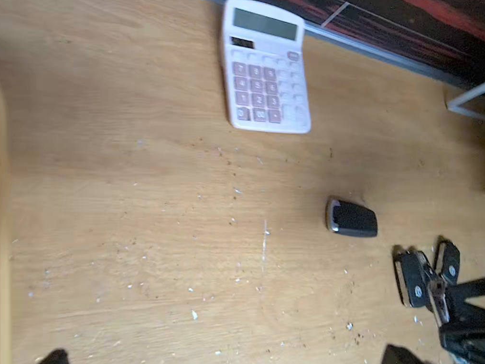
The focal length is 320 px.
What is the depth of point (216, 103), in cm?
38.2
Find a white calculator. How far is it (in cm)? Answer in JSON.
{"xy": [264, 31], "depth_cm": 41.1}
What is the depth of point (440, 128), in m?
0.613
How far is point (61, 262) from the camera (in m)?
0.261
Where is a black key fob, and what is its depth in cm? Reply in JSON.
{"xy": [350, 218], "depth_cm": 40.5}
